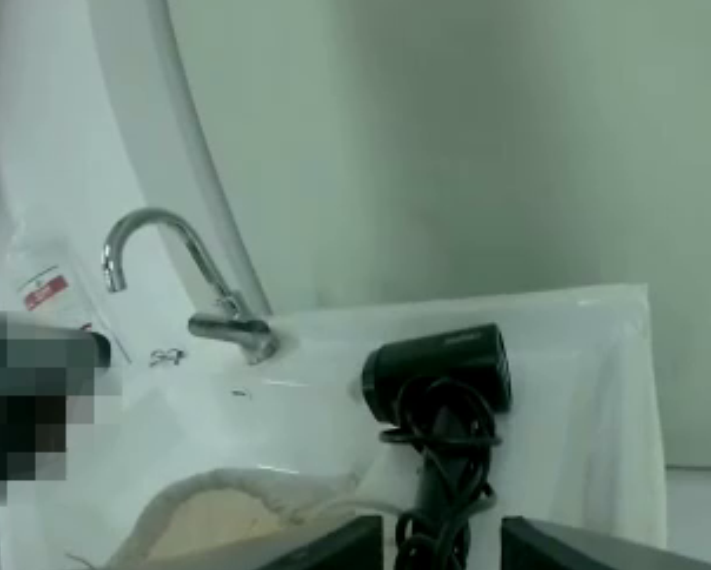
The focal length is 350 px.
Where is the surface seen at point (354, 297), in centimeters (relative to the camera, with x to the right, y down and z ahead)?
(-0.3, 2.4, 67.5)

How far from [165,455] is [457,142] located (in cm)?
76.1

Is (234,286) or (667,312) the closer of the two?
(667,312)

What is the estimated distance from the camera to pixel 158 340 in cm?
102.1

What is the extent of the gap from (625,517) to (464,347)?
161mm

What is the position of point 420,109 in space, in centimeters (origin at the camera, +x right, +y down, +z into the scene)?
(7.7, -23.5, 45.6)

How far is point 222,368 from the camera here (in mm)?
608

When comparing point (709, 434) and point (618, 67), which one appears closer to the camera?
point (618, 67)

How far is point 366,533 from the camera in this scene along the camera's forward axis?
89 millimetres

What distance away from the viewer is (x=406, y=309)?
42.2 centimetres

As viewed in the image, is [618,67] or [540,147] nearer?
[618,67]

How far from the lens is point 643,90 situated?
283 millimetres

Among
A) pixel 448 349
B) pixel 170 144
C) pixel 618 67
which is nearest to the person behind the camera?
pixel 448 349

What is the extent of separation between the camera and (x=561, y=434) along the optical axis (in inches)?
8.66

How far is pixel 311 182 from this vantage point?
0.627 meters

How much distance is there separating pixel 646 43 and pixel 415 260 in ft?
1.368

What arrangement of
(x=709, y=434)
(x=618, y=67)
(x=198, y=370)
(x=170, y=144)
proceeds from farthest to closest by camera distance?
(x=170, y=144), (x=198, y=370), (x=709, y=434), (x=618, y=67)

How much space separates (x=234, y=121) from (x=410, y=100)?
0.388 m

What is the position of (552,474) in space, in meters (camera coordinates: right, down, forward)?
(0.129, 0.128, 0.193)

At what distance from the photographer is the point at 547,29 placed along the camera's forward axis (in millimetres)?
323

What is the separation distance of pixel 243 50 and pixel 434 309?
22.65 inches

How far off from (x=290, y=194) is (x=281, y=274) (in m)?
0.186

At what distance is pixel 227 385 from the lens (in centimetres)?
55.4
